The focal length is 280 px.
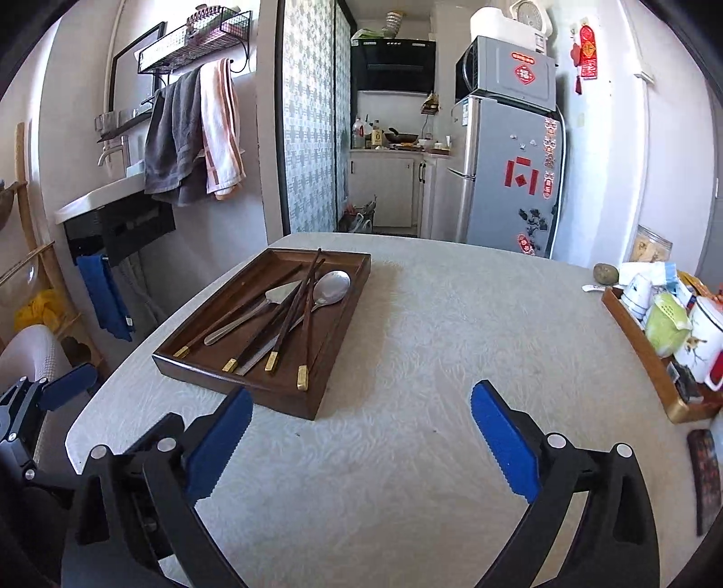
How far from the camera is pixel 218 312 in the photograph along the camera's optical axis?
0.322 metres

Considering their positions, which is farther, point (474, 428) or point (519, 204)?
point (519, 204)

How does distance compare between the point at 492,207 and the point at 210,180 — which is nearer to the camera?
the point at 210,180

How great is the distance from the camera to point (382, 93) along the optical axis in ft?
6.755

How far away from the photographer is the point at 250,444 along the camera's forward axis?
0.188 meters

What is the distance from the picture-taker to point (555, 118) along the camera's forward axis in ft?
2.211

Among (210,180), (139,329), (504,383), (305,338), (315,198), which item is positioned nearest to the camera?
(504,383)

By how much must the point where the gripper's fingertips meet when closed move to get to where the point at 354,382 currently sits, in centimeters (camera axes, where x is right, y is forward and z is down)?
(-0.7, 12.0, 3.5)

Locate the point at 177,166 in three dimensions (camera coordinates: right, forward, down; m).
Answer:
(-0.501, 0.568, -0.379)

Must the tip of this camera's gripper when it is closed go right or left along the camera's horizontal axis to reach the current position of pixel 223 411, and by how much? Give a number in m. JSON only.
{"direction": "left", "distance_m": 0.051}

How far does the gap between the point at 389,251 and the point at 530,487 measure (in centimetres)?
49.1

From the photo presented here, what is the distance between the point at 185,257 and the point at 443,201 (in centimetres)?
120.6

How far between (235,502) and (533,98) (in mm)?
1249

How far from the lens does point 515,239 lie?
958 mm

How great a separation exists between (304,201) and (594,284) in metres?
1.254

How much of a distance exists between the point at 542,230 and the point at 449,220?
41.5 centimetres

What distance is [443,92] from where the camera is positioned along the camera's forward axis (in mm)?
1654

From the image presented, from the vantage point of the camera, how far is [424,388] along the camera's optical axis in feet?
0.790

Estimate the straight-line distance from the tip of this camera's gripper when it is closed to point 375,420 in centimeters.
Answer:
10.3

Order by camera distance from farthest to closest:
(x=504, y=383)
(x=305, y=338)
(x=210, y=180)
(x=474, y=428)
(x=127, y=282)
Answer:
(x=127, y=282) → (x=210, y=180) → (x=305, y=338) → (x=504, y=383) → (x=474, y=428)

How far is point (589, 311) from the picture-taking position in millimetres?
341

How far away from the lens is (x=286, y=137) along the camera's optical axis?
959 millimetres

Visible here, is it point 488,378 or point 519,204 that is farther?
point 519,204

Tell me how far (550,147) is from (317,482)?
1.175 m

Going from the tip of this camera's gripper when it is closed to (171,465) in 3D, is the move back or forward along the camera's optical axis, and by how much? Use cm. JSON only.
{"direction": "back", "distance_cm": 7.5}

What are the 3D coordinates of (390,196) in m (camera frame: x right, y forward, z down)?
(0.253, 2.205, -0.914)

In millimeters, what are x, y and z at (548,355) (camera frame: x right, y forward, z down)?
(220, 267, 59)
